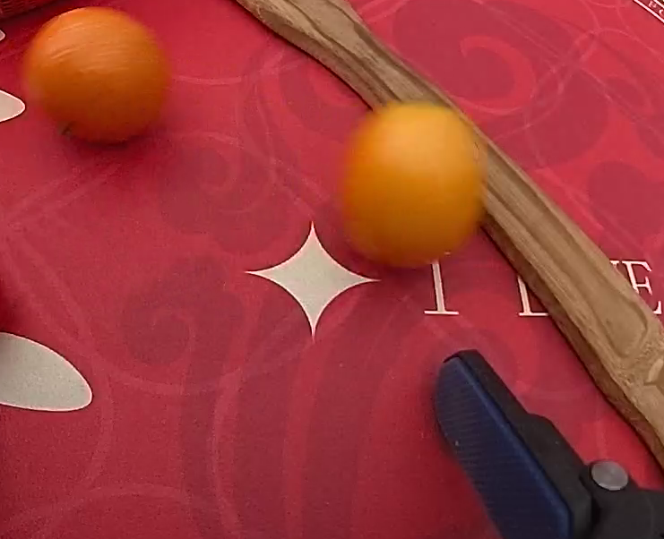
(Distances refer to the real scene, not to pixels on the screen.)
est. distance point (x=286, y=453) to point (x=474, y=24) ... 176 millimetres.
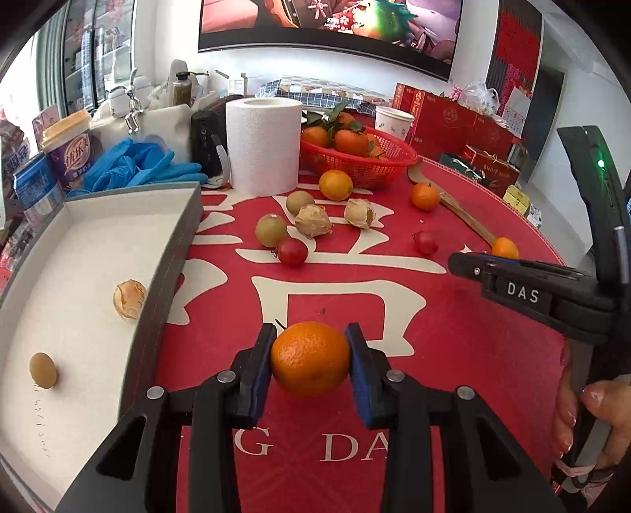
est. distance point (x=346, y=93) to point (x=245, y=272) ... 1538 millimetres.
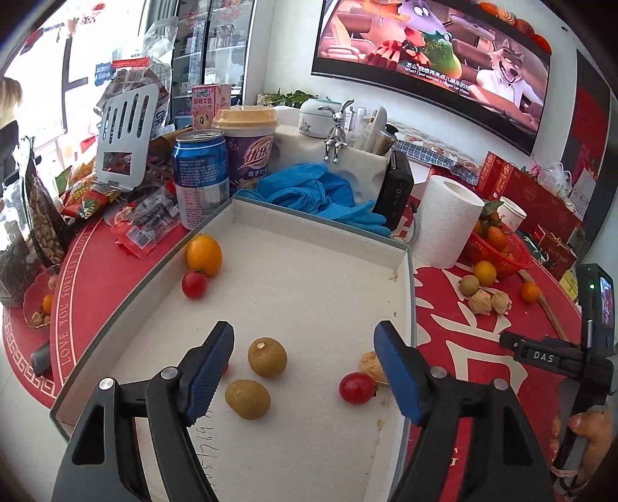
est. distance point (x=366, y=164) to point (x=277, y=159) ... 121 millimetres.
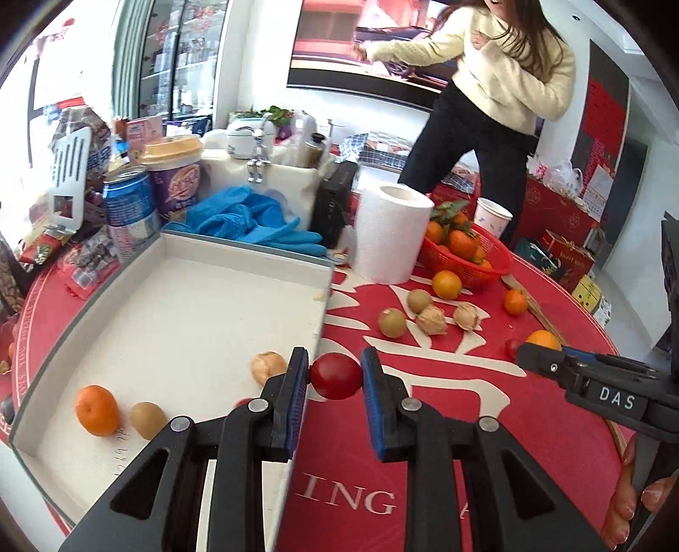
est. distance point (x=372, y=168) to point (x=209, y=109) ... 1298 millimetres.
